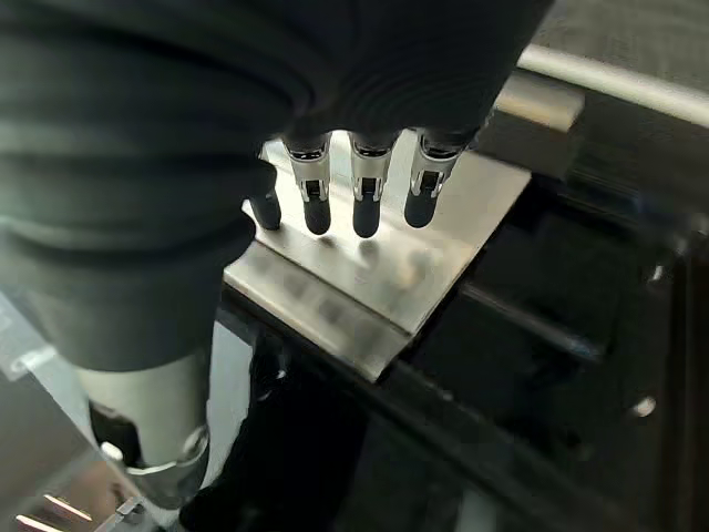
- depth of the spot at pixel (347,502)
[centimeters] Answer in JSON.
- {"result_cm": 13.3}
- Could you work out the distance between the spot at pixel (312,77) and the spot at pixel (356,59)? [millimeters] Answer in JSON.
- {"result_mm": 9}
